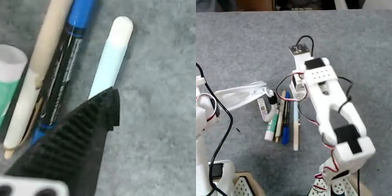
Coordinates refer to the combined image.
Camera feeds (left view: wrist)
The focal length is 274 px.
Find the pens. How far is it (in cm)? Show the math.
Location: (79, 21)
Opposite edges: (53, 57), (74, 64)
Size in pixels = sqrt((74 - 53)^2 + (64 - 57)^2) = 22 px
True size: about 1.2 cm
Depth = focal length * true size / size in pixels = 274 * 1.2 / 22 = 14.9 cm
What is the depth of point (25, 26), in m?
0.15
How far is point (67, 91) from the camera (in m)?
0.17
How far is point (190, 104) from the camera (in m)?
0.17
